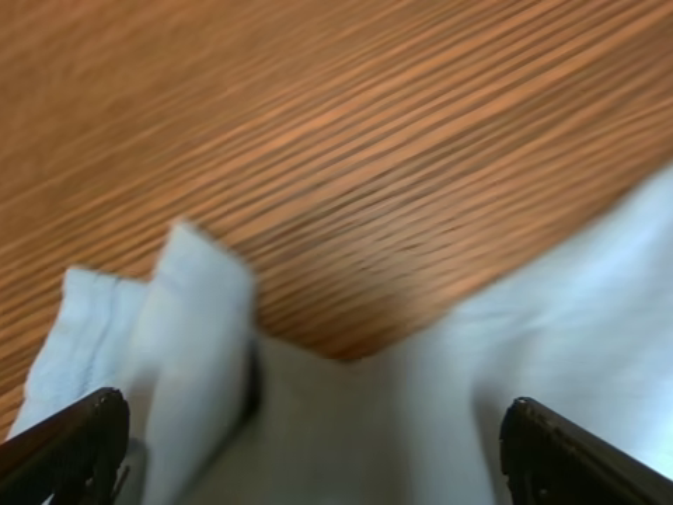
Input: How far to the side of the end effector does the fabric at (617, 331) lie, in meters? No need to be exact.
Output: Around 0.08 meters right.
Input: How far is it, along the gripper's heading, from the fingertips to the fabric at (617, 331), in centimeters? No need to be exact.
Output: Around 3 centimeters forward.
